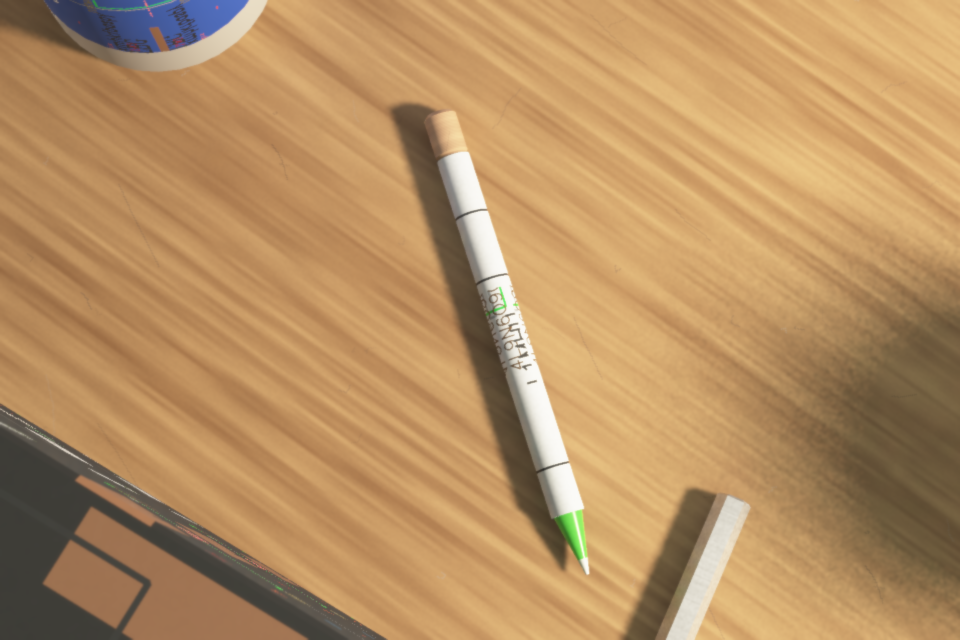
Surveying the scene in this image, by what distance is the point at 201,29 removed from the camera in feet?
1.518

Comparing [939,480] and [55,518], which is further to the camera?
[939,480]

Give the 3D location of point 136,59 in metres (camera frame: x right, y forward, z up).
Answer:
(-0.077, 0.474, 0.059)

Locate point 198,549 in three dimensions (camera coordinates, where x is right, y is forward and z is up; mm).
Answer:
(-32, 241, -26)

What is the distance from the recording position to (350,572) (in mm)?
465

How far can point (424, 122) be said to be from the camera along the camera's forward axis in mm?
477

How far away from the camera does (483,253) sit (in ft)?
1.538

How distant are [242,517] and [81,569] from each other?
0.228 meters

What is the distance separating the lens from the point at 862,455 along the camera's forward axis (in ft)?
1.539

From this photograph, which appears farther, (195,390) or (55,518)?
(195,390)

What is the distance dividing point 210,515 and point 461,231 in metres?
0.084

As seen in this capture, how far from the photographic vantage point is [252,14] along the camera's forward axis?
18.89 inches

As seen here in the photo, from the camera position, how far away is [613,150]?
0.480 m

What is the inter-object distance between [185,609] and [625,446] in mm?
240

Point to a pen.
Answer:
(508, 329)

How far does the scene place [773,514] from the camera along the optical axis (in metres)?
0.467

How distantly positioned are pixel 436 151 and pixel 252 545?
97 millimetres
